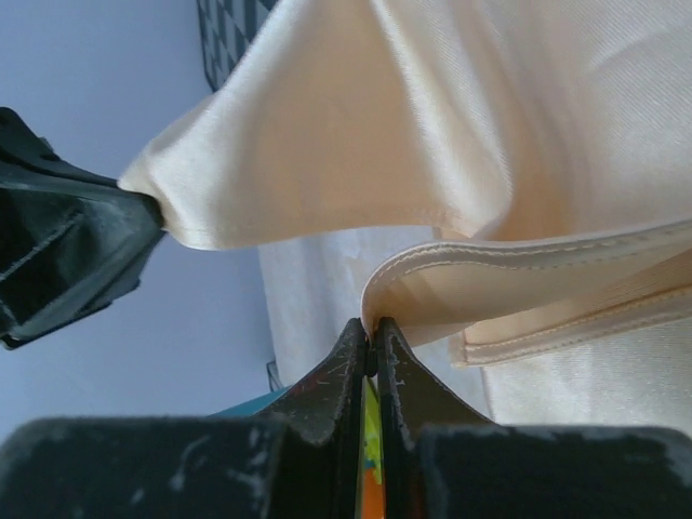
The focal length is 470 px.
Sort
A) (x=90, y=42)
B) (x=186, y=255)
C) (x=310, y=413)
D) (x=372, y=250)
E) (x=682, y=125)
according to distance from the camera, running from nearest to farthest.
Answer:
(x=310, y=413), (x=682, y=125), (x=372, y=250), (x=90, y=42), (x=186, y=255)

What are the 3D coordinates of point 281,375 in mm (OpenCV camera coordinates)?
(-84, 154, 629)

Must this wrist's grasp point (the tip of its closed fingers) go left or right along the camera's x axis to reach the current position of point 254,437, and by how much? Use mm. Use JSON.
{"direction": "left", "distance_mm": 16}

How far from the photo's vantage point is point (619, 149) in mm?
114

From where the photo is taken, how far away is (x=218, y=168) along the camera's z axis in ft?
0.51

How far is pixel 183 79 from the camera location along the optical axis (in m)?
0.59

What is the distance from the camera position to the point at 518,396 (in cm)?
17.2

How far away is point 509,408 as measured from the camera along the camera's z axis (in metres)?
0.18

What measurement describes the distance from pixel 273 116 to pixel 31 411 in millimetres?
635

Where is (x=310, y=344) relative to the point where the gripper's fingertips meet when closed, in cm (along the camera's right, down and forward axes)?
(-4.2, 6.0, 30.7)

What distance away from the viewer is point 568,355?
0.14 meters

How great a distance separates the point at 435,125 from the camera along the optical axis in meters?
0.16

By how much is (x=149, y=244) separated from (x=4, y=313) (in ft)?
0.22

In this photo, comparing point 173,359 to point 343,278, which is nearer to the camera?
point 343,278

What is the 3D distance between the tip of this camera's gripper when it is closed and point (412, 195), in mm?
53

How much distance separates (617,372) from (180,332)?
618 millimetres

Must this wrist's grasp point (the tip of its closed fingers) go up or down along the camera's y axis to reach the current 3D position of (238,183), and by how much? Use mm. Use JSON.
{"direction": "up", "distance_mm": 46}

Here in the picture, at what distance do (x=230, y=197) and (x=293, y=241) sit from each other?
0.917ft

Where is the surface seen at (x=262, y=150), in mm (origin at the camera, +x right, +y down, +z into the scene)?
(-27, -36, 157)

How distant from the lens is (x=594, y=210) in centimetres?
12.4

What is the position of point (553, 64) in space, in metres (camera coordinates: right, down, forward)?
(0.059, -0.055, 0.128)

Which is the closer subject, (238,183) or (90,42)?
(238,183)

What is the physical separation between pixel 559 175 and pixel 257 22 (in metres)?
0.27

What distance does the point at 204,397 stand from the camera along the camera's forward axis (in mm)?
696

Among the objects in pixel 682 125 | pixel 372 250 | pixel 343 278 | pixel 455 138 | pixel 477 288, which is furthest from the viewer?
pixel 343 278

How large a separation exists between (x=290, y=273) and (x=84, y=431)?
0.44 meters

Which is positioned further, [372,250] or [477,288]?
[372,250]
